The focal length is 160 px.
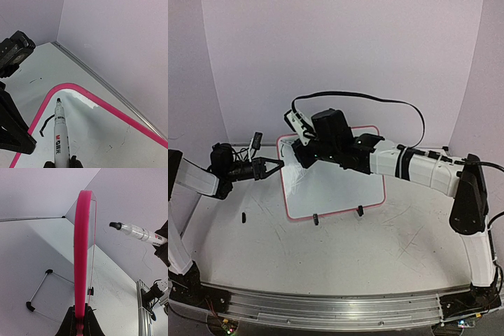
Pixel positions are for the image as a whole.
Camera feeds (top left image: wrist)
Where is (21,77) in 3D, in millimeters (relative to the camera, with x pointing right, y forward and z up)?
(-197, 482, 22)

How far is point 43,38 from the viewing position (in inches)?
25.59

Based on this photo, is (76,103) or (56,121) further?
(76,103)

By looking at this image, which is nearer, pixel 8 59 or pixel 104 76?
pixel 8 59

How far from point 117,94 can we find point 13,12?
0.456 meters

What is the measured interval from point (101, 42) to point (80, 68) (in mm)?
122

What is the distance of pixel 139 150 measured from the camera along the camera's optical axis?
5.92 inches

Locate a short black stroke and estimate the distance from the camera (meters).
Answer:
[44,125], 0.168 meters

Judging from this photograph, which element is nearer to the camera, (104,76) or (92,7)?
(92,7)

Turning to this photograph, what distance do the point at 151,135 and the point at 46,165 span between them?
110 mm

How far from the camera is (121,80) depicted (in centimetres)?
55.5

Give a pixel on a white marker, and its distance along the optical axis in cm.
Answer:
(60,143), 9.8 cm

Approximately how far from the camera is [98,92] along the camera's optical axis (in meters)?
0.531

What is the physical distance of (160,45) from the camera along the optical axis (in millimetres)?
407

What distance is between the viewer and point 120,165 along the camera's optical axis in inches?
6.11

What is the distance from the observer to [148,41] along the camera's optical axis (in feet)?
1.406

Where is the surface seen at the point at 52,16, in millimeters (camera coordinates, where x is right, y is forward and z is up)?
(-122, 604, 276)

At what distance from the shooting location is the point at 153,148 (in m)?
0.147

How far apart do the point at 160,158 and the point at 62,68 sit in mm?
464
